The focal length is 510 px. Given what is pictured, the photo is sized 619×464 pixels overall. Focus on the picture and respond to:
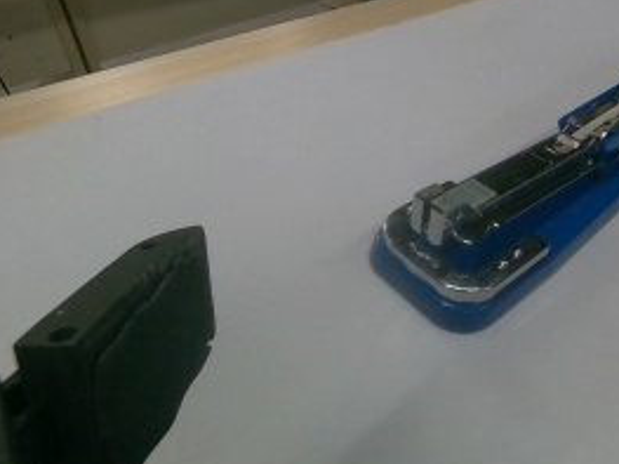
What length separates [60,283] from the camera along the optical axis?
0.679 ft

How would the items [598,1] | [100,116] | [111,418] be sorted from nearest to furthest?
[111,418], [100,116], [598,1]

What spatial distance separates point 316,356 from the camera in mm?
173

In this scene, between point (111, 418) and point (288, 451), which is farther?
point (288, 451)

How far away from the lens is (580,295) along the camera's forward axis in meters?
0.182

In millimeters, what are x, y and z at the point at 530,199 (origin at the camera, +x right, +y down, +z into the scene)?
(86, -13, 189)

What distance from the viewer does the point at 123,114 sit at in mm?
299

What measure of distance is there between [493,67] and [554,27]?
0.095m

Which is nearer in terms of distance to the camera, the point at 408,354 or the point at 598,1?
the point at 408,354

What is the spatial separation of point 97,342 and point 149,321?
0.011 meters

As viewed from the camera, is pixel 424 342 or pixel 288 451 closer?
pixel 288 451

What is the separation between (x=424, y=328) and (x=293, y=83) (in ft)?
0.640

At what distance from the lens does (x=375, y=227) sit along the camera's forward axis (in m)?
0.218

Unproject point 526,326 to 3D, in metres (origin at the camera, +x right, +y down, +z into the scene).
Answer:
(0.077, 0.034, 0.174)

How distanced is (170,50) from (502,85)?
130.2 centimetres

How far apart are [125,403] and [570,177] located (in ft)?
0.622

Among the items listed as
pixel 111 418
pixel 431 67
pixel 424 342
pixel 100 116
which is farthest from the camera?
pixel 431 67

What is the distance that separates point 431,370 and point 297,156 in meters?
0.134

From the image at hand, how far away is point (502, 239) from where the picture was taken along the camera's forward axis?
18.1 cm

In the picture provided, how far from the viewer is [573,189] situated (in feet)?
0.665

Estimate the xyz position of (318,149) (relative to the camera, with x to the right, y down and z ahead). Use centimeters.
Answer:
(0.6, -4.2, 26.3)

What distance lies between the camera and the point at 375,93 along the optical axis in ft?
1.000

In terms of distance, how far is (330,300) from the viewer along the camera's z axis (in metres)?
0.191
